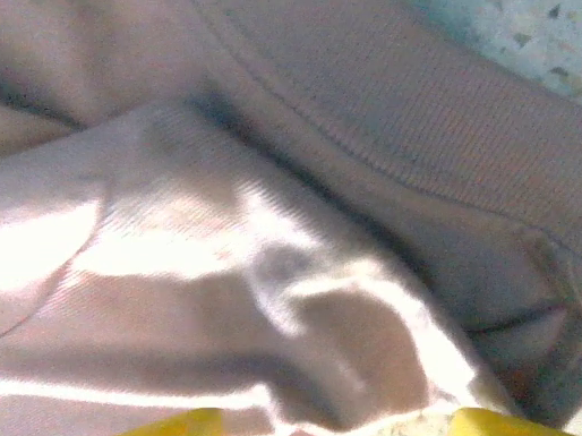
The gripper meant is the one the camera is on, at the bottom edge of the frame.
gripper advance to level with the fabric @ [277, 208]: 1.0 cm.
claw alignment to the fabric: Left: 1.1 cm, up: 4.5 cm.
